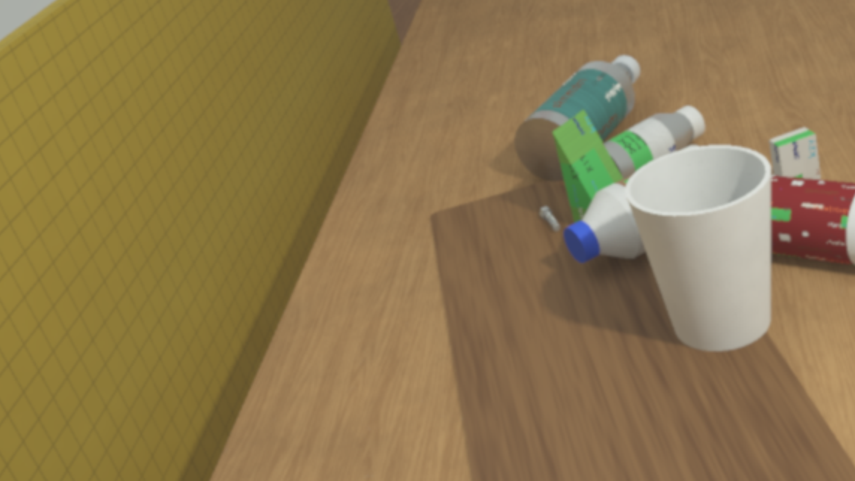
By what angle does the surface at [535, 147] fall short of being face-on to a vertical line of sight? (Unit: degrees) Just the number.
90
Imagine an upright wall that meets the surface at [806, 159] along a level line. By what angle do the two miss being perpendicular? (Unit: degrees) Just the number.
90
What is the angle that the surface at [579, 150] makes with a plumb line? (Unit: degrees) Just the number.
23
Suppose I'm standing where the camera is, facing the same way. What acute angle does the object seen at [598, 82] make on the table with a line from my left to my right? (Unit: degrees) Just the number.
56
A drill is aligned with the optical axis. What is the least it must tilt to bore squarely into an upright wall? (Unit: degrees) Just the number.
27
